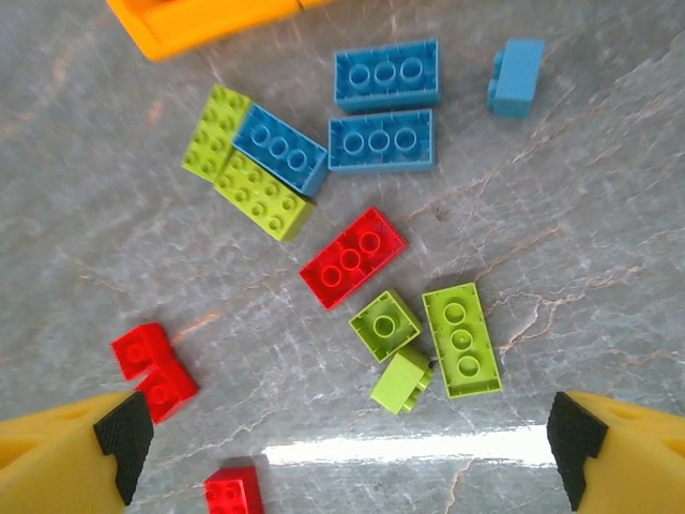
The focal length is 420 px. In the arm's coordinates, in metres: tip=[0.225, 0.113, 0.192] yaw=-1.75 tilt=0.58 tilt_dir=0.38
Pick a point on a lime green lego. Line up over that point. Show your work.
Lime green lego: pixel (453, 307)
Going straight down, the gripper lands at: (441, 319)
Offset right in the image: about 0.007 m
Offset up in the image: about 0.007 m
Image right, in the arm's axes = (cos(yaw), sin(yaw)) = (cos(-1.75), sin(-1.75)) = (-0.178, -0.984)
Image up, in the arm's axes = (-sin(yaw), cos(yaw)) = (0.984, -0.178)
Move = offset right * image right + offset up * image up = 0.007 * (-0.178, -0.984) + 0.007 * (0.984, -0.178) = (0.006, -0.008) m
Target = tip + move = (0.225, 0.113) + (0.006, -0.008) = (0.231, 0.105) m
Distance to move = sqrt(0.006^2 + (-0.008)^2) = 0.010 m
Already lined up (within 0.02 m)? 0.010 < 0.02, so yes
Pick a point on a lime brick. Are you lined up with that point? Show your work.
Lime brick: pixel (246, 184)
Going straight down, the gripper lands at: (441, 319)
Offset right in the image: about -0.127 m
Offset up in the image: about 0.088 m
Image right, in the arm's axes = (cos(yaw), sin(yaw)) = (cos(-1.75), sin(-1.75)) = (-0.178, -0.984)
Image up, in the arm's axes = (-sin(yaw), cos(yaw)) = (0.984, -0.178)
Move = offset right * image right + offset up * image up = -0.127 * (-0.178, -0.984) + 0.088 * (0.984, -0.178) = (0.109, 0.109) m
Target = tip + move = (0.225, 0.113) + (0.109, 0.109) = (0.334, 0.222) m
Distance to move = sqrt(0.109^2 + 0.109^2) = 0.154 m
Lined up (within 0.02 m)? 0.154 >= 0.02, so no
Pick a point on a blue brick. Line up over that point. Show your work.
Blue brick: pixel (398, 75)
Going straight down, the gripper lands at: (441, 319)
Offset right in the image: about -0.023 m
Offset up in the image: about 0.148 m
Image right, in the arm's axes = (cos(yaw), sin(yaw)) = (cos(-1.75), sin(-1.75)) = (-0.178, -0.984)
Image up, in the arm's axes = (-sin(yaw), cos(yaw)) = (0.984, -0.178)
Move = offset right * image right + offset up * image up = -0.023 * (-0.178, -0.984) + 0.148 * (0.984, -0.178) = (0.150, -0.004) m
Target = tip + move = (0.225, 0.113) + (0.150, -0.004) = (0.375, 0.109) m
Distance to move = sqrt(0.150^2 + (-0.004)^2) = 0.150 m
Already lined up (within 0.02 m)? 0.150 >= 0.02, so no
